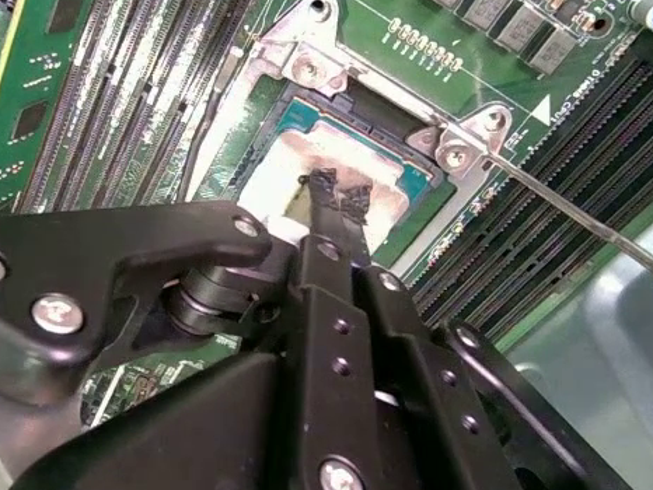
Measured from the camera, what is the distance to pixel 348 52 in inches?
5.67

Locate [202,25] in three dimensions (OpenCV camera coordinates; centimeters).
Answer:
(-3.1, -5.5, 13.8)

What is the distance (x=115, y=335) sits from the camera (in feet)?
0.31

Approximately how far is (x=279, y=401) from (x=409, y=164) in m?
0.10

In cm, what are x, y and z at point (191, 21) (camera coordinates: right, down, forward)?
(-3.4, -5.6, 13.8)

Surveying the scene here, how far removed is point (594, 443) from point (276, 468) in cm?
13.0

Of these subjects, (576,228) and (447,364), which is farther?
(576,228)

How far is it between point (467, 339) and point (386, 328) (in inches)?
0.78

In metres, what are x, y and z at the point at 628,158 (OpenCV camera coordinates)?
(0.082, -0.024, 0.159)

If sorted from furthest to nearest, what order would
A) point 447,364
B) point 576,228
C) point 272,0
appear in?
point 576,228
point 272,0
point 447,364

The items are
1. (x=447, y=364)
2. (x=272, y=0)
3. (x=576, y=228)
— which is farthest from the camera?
(x=576, y=228)

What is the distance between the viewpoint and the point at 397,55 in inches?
5.71

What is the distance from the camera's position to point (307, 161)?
15.3 centimetres

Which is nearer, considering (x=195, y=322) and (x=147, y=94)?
(x=195, y=322)

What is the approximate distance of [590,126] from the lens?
15.3 centimetres

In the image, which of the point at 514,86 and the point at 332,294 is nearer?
the point at 332,294

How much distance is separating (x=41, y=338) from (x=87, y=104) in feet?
0.33

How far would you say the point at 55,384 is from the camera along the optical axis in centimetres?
6.4

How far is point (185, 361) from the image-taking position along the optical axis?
20.7 centimetres

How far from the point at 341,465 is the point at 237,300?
0.05 meters

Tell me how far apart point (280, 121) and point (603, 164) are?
0.09 meters

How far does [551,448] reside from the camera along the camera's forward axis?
10.1cm

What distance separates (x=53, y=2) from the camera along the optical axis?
0.11 meters
